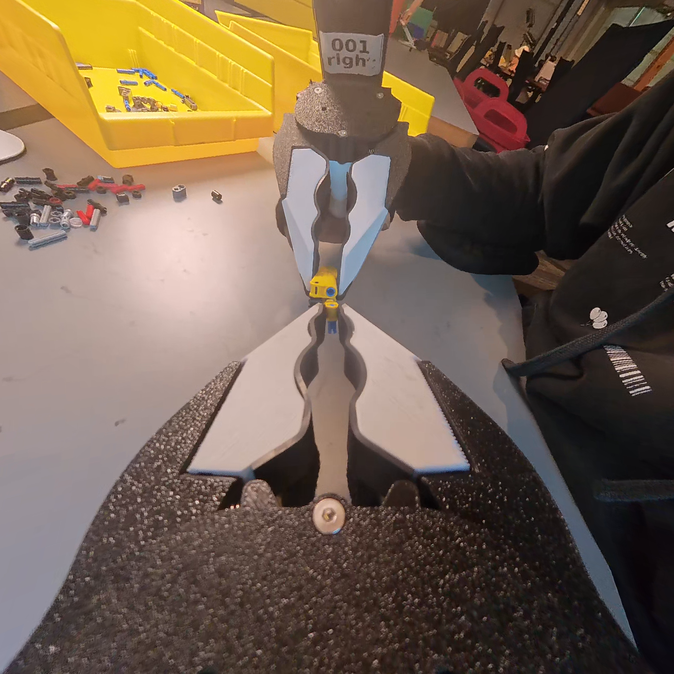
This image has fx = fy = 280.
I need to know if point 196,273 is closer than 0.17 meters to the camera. Nope
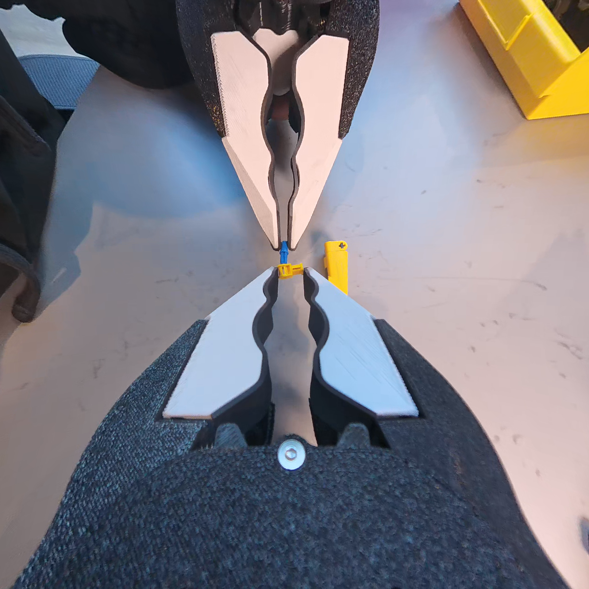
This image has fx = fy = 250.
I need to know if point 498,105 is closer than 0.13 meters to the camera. Nope
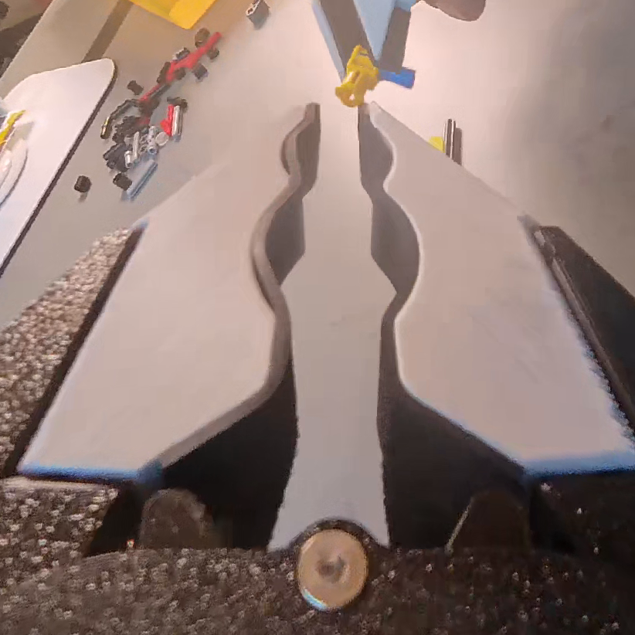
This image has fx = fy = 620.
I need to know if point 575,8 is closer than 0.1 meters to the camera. Nope
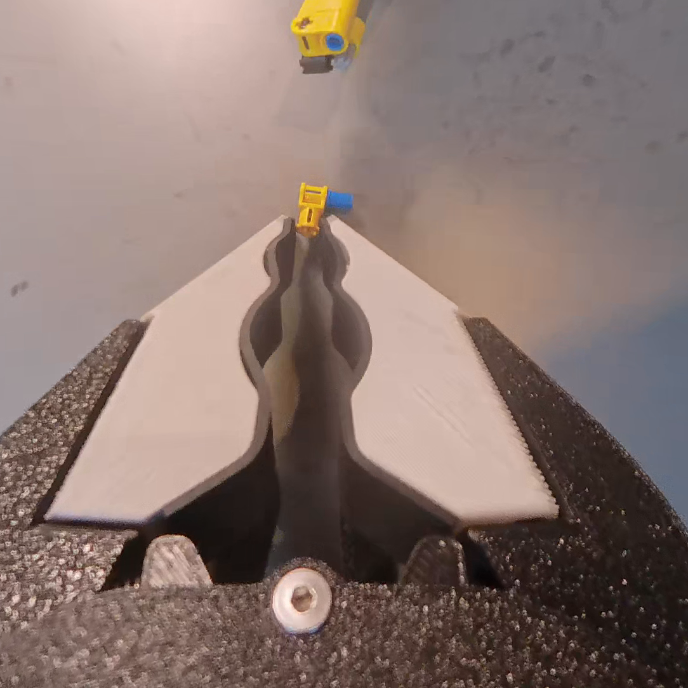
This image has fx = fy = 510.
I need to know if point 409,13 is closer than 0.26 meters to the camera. Yep
